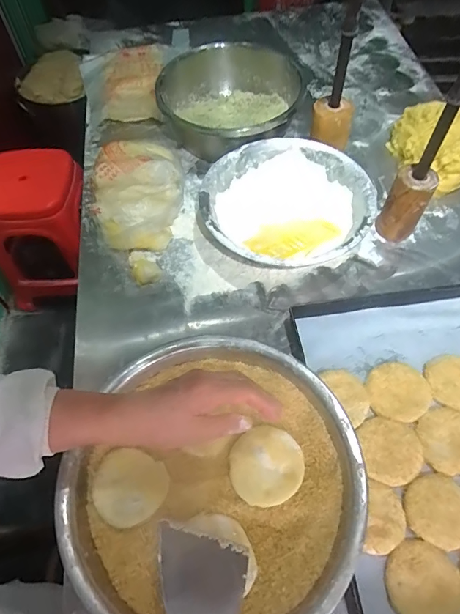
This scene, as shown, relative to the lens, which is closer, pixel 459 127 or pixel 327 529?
pixel 327 529

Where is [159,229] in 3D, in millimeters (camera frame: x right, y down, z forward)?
(-122, -133, 719)

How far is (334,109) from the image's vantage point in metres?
0.738

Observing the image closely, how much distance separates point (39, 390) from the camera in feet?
1.226

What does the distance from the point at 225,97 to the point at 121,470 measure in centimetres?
80.6

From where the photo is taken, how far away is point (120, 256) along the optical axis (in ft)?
2.400

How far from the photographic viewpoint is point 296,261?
0.618 meters

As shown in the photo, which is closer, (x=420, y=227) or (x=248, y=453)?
(x=248, y=453)

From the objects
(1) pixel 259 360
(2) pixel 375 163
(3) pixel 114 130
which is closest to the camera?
(1) pixel 259 360

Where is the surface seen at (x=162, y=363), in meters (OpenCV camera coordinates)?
(-0.086, 0.072, 0.535)

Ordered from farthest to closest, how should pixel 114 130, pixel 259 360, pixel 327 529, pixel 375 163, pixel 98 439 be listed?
1. pixel 114 130
2. pixel 375 163
3. pixel 259 360
4. pixel 327 529
5. pixel 98 439

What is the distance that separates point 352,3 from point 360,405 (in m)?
0.564

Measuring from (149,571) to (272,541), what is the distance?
0.437 ft

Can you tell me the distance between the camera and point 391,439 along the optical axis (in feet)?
1.789

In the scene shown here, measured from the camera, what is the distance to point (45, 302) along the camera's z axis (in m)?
1.561

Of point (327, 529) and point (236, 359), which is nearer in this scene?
point (327, 529)

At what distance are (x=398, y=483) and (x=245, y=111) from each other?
0.780 meters

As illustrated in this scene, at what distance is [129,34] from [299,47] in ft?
1.546

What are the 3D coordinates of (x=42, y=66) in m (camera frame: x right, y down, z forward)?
(-0.744, -0.957, 1.658)

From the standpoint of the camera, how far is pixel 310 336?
63.6cm

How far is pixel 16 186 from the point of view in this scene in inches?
52.12

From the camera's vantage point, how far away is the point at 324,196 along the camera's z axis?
0.821 metres

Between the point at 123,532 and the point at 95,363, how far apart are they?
0.285m
